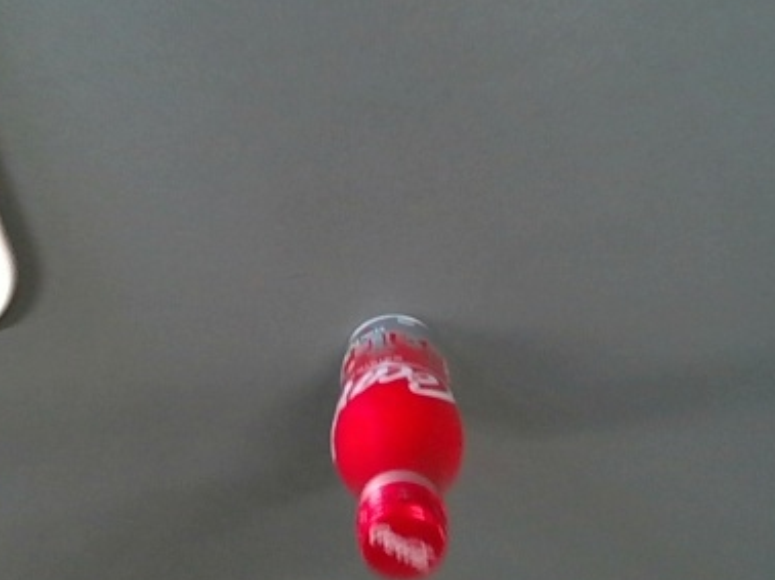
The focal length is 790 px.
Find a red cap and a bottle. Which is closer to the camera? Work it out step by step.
Red cap: at (400, 509), depth ≈ 21.7 cm
Bottle: at (396, 431), depth ≈ 25.6 cm
Compare the depths: 21.7 < 25.6
Answer: red cap
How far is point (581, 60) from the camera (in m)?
0.365
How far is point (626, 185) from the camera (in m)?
0.380
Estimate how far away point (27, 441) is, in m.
0.413
